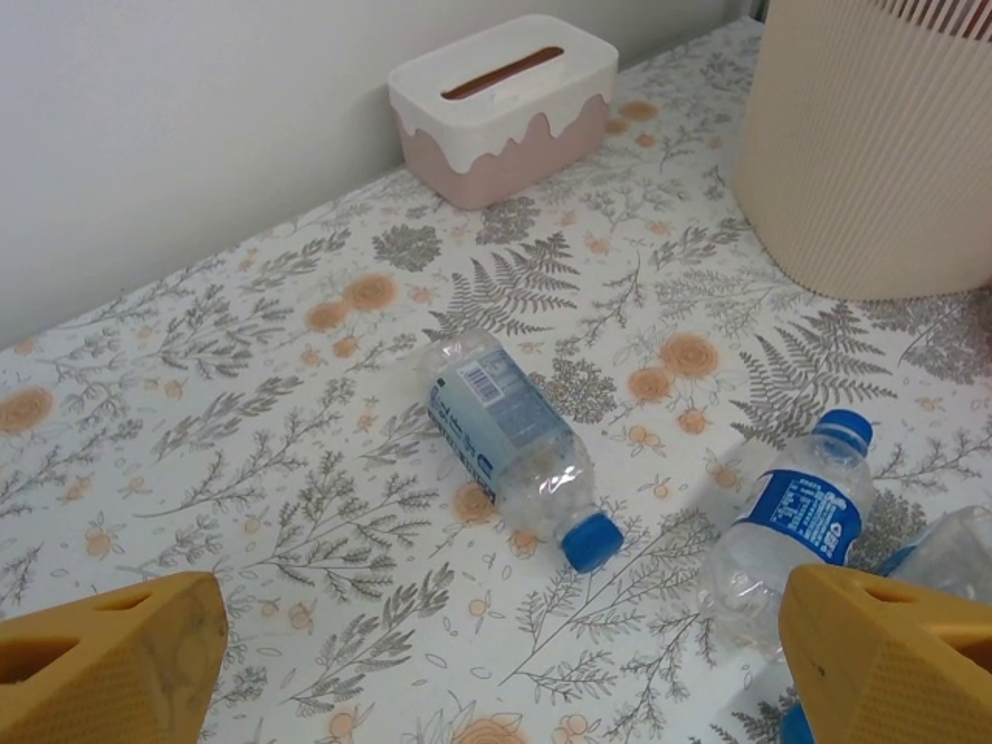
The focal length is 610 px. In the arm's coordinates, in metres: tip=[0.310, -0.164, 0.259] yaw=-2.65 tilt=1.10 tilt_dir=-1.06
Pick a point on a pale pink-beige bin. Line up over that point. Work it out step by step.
Pale pink-beige bin: at (868, 140)
Where the gripper would land: below the picture
Offset right in the picture ≈ 0.220 m
Offset up in the picture ≈ 0.303 m
Picture right, in the arm's axes = (cos(yaw), sin(yaw)) = (cos(-2.65), sin(-2.65)) = (-0.882, -0.472)
Picture up, in the arm's axes = (-sin(yaw), cos(yaw)) = (0.472, -0.882)
Move = offset right × picture right + offset up × picture up = 0.220 × (-0.882, -0.472) + 0.303 × (0.472, -0.882) = (-0.051, -0.371) m
New position = tip + move = (0.310, -0.164) + (-0.051, -0.371) = (0.259, -0.535) m
Distance to move = √((-0.051)² + (-0.371)²) = 0.374 m
Already lined up (within 0.02 m)? 0.374 ≥ 0.02, so no
